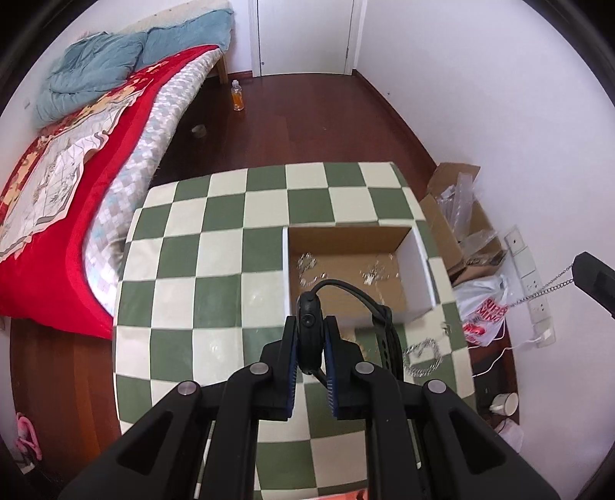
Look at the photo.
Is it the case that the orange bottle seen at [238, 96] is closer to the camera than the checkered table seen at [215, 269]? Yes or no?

No.

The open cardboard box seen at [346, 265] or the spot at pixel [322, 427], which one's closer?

The spot at pixel [322, 427].

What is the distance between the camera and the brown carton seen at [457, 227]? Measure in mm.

About 823 mm.

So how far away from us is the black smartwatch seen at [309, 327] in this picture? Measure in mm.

About 103 mm.

